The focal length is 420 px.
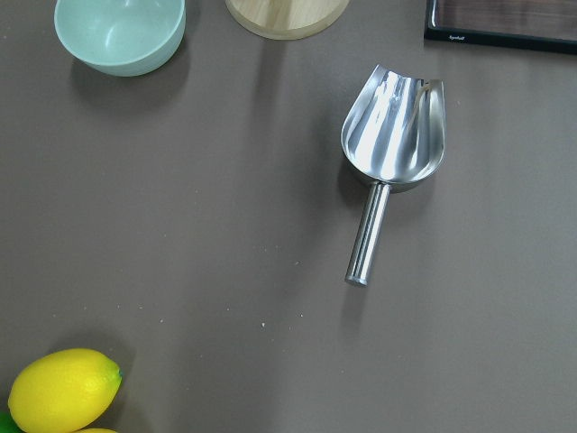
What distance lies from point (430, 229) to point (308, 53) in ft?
0.761

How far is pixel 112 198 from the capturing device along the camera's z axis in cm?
43.2

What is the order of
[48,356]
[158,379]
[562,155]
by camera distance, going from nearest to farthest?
[48,356] → [158,379] → [562,155]

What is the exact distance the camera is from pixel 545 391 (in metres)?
0.369

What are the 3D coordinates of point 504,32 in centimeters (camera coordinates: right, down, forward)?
(22.8, -19.5, 44.2)

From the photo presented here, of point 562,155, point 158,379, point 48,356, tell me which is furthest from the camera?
point 562,155

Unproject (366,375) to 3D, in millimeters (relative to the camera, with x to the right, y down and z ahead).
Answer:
(70, 146, 380)

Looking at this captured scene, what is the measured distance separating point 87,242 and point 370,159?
295 millimetres

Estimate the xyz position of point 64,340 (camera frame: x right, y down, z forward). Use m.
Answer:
(-0.217, 0.121, 0.400)

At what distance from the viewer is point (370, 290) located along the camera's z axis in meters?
0.398

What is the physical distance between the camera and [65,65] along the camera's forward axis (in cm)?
47.3

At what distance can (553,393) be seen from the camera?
1.207ft

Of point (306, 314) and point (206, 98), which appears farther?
point (206, 98)

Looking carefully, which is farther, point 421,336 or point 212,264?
point 212,264

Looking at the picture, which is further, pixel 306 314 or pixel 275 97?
pixel 275 97

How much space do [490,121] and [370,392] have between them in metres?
0.297

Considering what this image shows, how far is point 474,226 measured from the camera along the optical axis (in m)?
0.407

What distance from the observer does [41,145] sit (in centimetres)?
45.1

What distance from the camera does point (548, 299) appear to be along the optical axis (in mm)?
387

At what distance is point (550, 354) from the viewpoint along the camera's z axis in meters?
0.376

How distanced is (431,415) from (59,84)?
1.682 feet

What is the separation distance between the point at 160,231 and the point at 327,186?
6.93 inches

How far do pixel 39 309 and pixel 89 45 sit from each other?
0.282 meters
